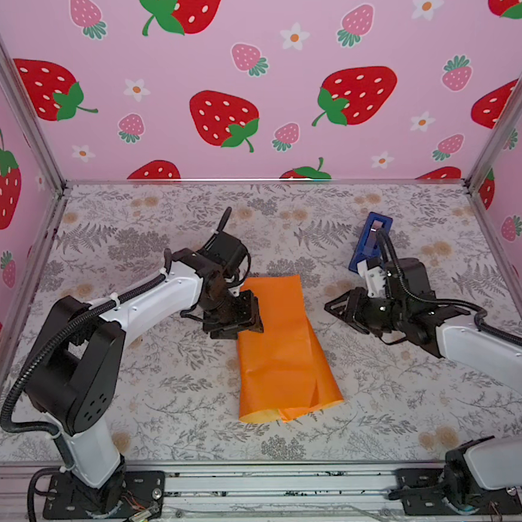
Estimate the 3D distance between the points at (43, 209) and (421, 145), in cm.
106.1
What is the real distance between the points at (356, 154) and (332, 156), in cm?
6.6
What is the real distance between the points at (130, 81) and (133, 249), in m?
0.408
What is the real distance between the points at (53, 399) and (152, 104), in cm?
78.3
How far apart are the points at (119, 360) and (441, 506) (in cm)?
62.8
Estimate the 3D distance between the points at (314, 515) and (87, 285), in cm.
66.8
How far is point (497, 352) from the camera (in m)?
0.546
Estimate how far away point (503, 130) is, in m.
1.119
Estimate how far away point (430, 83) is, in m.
1.052
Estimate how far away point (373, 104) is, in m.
1.093
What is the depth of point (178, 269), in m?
0.638
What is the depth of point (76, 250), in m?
1.092
